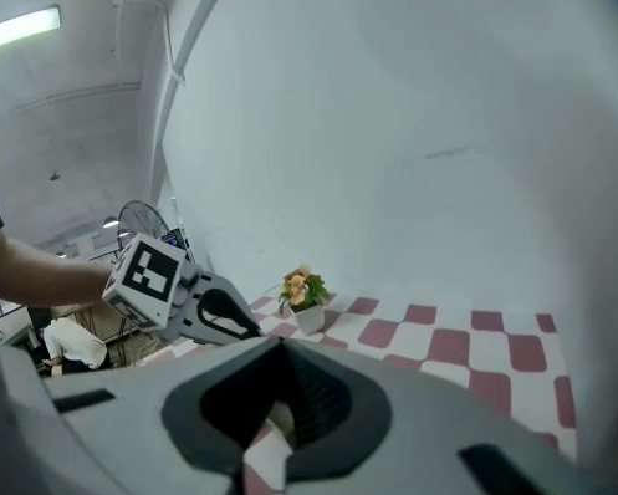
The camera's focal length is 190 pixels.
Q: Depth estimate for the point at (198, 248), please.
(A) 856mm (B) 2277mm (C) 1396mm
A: (C)
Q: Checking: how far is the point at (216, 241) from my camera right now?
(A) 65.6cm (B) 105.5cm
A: (B)
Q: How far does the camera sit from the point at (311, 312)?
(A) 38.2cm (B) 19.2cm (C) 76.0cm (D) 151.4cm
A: (A)
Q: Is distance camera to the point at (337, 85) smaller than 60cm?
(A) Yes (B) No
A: (A)
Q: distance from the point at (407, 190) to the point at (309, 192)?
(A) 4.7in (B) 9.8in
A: (B)
